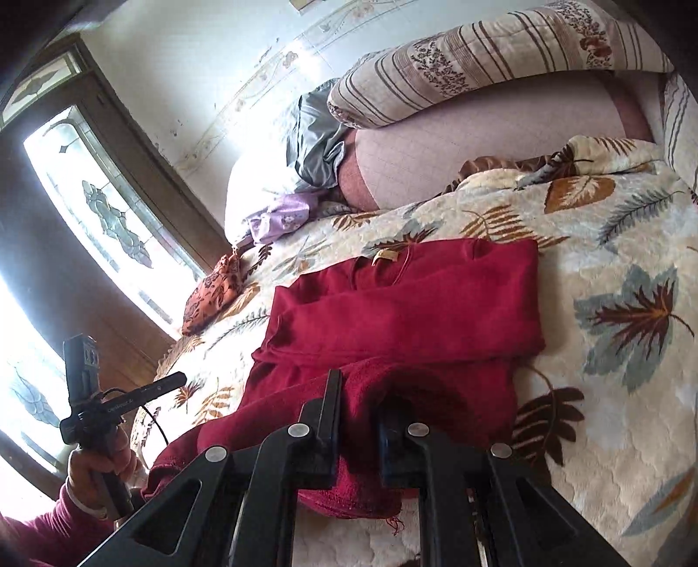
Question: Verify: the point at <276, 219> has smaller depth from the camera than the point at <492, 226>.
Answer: No

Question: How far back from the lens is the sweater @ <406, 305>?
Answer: Roughly 0.305m

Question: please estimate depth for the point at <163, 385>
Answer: Roughly 0.243m

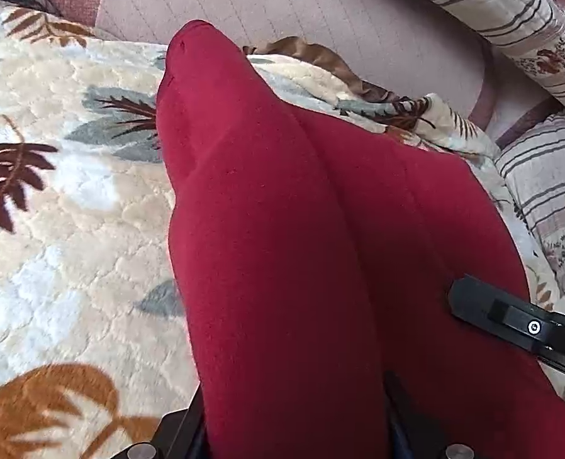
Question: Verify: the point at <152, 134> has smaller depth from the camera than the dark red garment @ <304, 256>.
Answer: No

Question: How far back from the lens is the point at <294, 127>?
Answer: Roughly 0.135m

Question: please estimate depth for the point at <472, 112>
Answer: Roughly 0.639m

